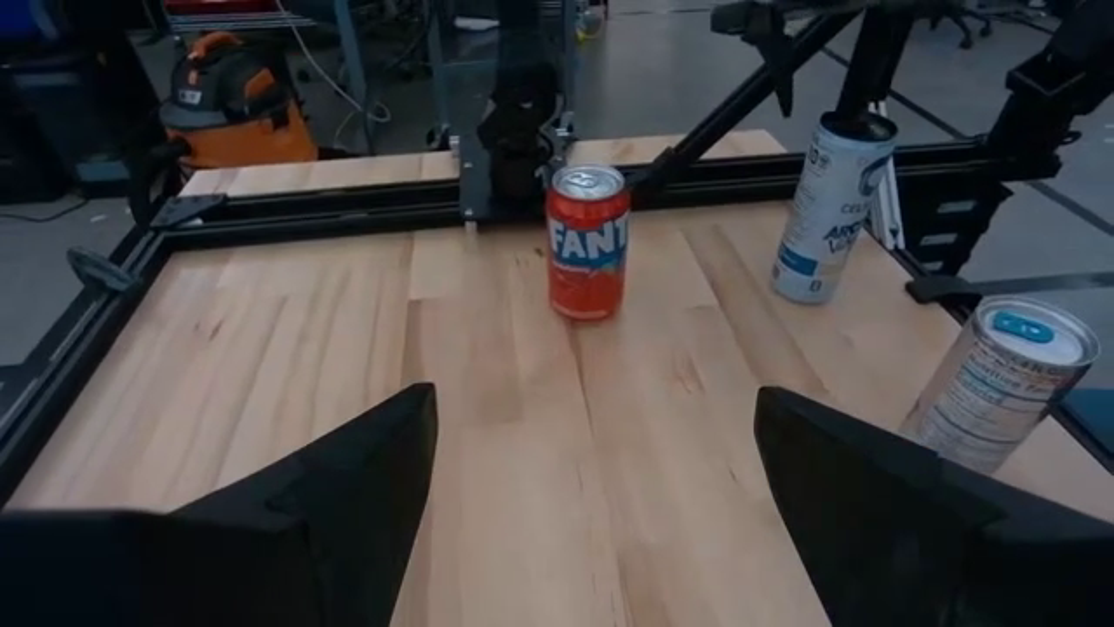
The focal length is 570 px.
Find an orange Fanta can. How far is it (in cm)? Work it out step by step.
Pixel: (585, 242)
Edge pixels: (588, 164), (588, 319)
Size in the image = 319 - 164 = 155 px
Actual size ~ 12.5 cm
Depth = focal length * actual size / size in the image = 570 * 12.5 / 155 = 46.0 cm
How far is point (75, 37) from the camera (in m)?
2.41
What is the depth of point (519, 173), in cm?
58.2
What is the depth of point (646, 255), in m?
0.56
